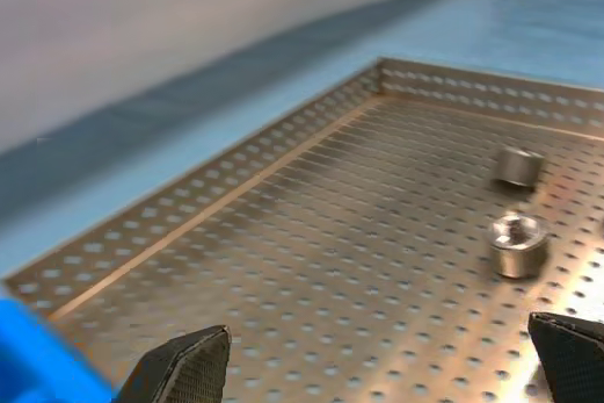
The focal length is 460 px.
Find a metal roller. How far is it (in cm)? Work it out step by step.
Location: (517, 236)
Edge pixels: (518, 214), (518, 278)
Size in the image = 278 - 214 = 64 px
Physical size ≈ 4.1 cm
Distance = focal length * physical size / size in the image = 460 * 4.1 / 64 = 29.5 cm
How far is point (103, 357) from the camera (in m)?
0.274
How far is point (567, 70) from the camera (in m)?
0.492
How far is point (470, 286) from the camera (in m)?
0.287
